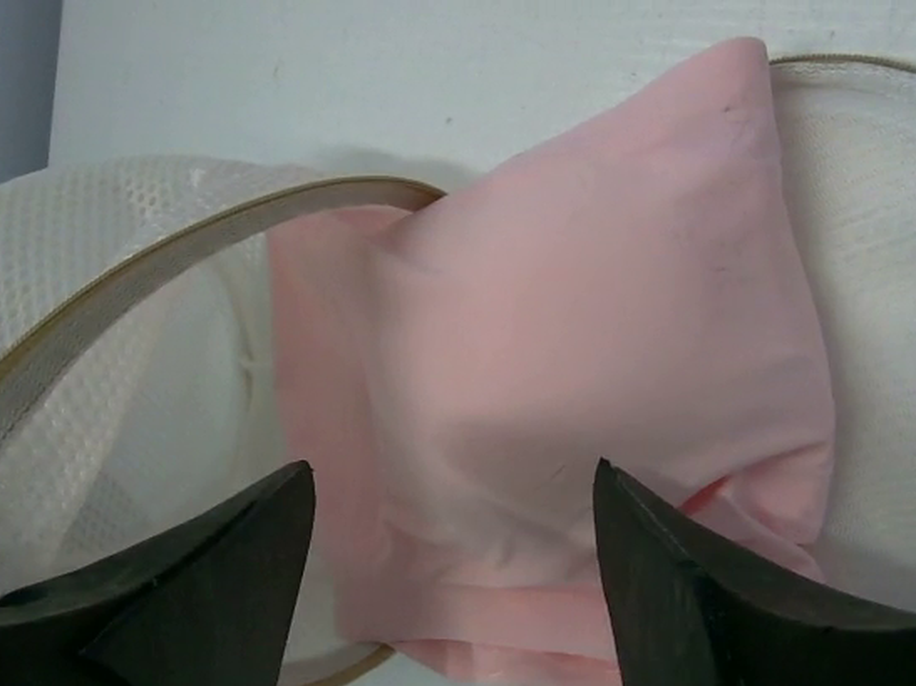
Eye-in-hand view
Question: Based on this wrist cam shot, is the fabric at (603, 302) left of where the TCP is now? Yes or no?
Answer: no

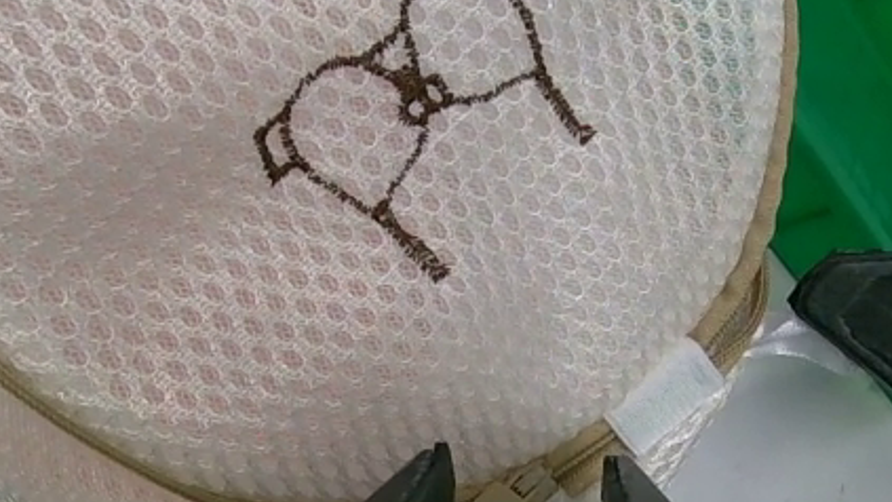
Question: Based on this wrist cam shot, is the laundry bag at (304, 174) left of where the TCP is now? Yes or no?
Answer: yes

